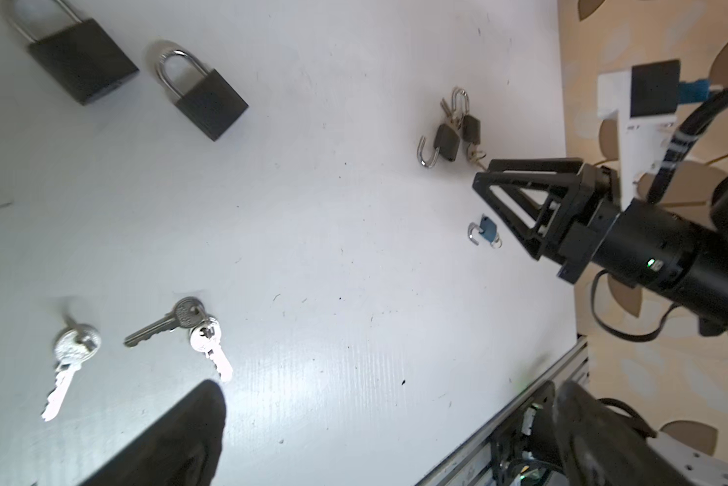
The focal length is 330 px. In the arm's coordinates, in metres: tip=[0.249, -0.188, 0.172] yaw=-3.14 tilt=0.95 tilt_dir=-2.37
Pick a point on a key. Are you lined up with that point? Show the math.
Key: at (187, 315)
Where the gripper would land, going straight down: (206, 329)
Error right in the picture ≈ -0.010 m
Error up in the picture ≈ 0.009 m
Picture right, in the arm's axes = (cos(yaw), sin(yaw)) = (cos(-3.14), sin(-3.14)) = (-1.000, -0.002)
Picture up, in the arm's axes = (-sin(yaw), cos(yaw)) = (0.002, -1.000)
Move = error right × picture right + error up × picture up = -0.010 × (-1.000, -0.002) + 0.009 × (0.002, -1.000) = (0.010, -0.009) m
Target = tip + move = (0.249, -0.188) + (0.010, -0.009) = (0.259, -0.197) m
Distance to move = √(0.010² + (-0.009)²) = 0.013 m
Lined up (within 0.02 m)? 0.013 < 0.02, so yes
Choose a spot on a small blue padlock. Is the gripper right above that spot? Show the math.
Small blue padlock: at (486, 228)
Where the gripper would land, going straight down: (206, 329)
Error right in the picture ≈ 0.323 m
Error up in the picture ≈ 0.077 m
Picture right, in the arm's axes = (cos(yaw), sin(yaw)) = (cos(-3.14), sin(-3.14)) = (-1.000, -0.002)
Picture up, in the arm's axes = (-sin(yaw), cos(yaw)) = (0.002, -1.000)
Move = error right × picture right + error up × picture up = 0.323 × (-1.000, -0.002) + 0.077 × (0.002, -1.000) = (-0.323, -0.078) m
Target = tip + move = (0.249, -0.188) + (-0.323, -0.078) = (-0.074, -0.266) m
Distance to move = √((-0.323)² + (-0.078)²) = 0.332 m
Lined up (within 0.02 m)? 0.332 ≥ 0.02, so no
